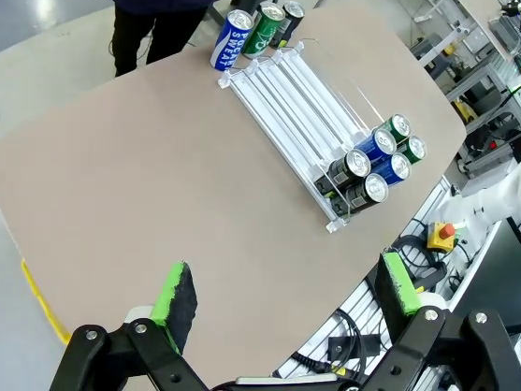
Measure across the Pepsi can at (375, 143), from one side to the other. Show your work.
Real span ≈ 4.8 cm
Opposite edges: (368, 135), (386, 155)
Span in pixels = √((386 - 368)² + (155 - 135)²) = 27 px
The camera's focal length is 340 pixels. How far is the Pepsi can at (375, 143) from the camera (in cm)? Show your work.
Depth = focal length · real span / span in pixels = 340 · 4.8 / 27 = 60.4 cm
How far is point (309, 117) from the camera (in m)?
0.720
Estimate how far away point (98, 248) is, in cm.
48.0
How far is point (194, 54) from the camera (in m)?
0.676
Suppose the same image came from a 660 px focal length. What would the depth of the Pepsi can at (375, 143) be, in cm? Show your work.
Depth = focal length · real span / span in pixels = 660 · 4.8 / 27 = 117.3 cm
